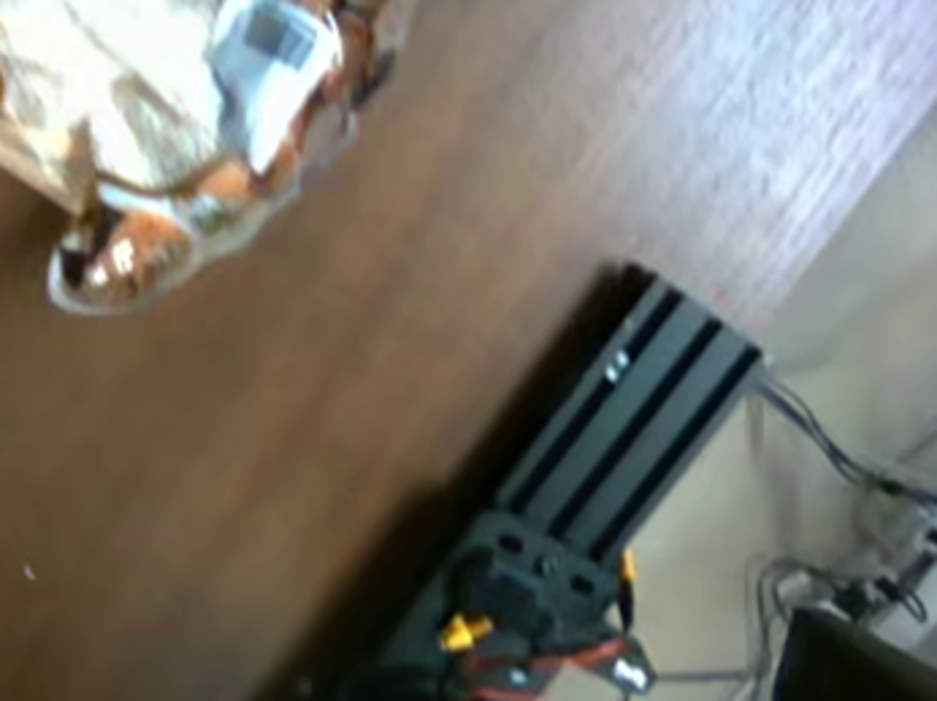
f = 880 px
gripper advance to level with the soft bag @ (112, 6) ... 0.214 m
